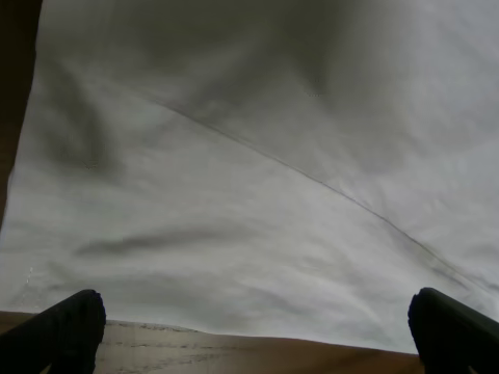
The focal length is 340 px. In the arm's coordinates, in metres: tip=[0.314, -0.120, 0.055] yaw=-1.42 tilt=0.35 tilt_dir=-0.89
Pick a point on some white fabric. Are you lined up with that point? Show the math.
White fabric: at (298, 159)
Going straight down, the gripper lands at: (213, 223)
Error right in the picture: about 0.040 m
Error up in the picture: about 0.027 m
Picture right, in the arm's axes = (cos(yaw), sin(yaw)) = (cos(-1.42), sin(-1.42)) = (0.150, -0.989)
Picture up, in the arm's axes = (-sin(yaw), cos(yaw)) = (0.989, 0.150)
Move = error right * picture right + error up * picture up = 0.040 * (0.150, -0.989) + 0.027 * (0.989, 0.150) = (0.033, -0.036) m
New position = tip + move = (0.314, -0.120) + (0.033, -0.036) = (0.347, -0.156) m
Length of the move = sqrt(0.033^2 + (-0.036)^2) = 0.049 m
Lined up (within 0.02 m)? 0.049 >= 0.02, so no
